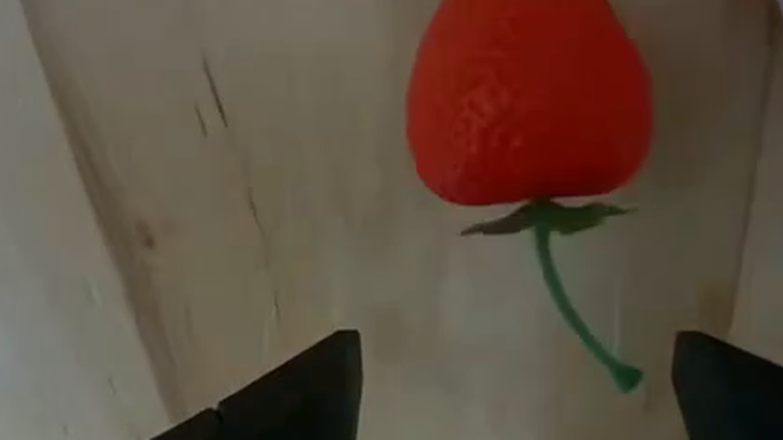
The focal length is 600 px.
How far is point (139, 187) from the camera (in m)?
0.125
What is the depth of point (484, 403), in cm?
15.3
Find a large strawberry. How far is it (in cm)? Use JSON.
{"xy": [528, 93], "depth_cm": 8.8}
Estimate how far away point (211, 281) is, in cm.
13.6
